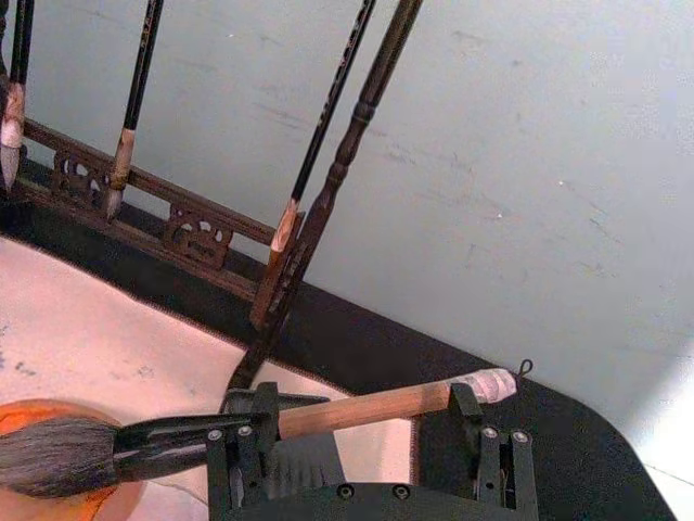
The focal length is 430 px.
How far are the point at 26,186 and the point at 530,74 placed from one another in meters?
0.425

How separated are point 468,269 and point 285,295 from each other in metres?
0.234

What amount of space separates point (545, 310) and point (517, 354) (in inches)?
2.39

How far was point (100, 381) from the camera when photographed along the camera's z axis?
266 millimetres

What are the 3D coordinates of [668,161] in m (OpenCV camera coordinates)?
(0.297, -0.091, 0.388)

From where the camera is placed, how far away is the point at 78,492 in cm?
18.0

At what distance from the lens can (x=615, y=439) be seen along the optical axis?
43.9 centimetres

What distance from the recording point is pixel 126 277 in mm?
357

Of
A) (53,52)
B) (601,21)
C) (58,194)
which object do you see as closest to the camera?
(58,194)

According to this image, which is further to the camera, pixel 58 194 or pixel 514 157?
pixel 514 157

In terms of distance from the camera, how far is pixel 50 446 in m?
0.180

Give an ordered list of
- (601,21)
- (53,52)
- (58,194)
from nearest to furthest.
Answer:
(58,194), (601,21), (53,52)

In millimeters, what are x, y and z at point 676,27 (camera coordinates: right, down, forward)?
(275, -194, 353)

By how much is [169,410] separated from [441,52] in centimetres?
36.8

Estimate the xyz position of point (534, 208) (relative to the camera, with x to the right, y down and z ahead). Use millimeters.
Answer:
(189, -52, 424)

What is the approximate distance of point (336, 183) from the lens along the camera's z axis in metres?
0.280

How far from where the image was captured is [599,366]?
18.61 inches

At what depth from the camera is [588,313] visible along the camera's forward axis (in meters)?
0.453

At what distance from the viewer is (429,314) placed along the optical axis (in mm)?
483

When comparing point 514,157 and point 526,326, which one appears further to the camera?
point 526,326

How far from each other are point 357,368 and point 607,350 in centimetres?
29.0

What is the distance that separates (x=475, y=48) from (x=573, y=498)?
39.2cm

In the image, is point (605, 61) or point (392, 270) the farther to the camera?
point (392, 270)
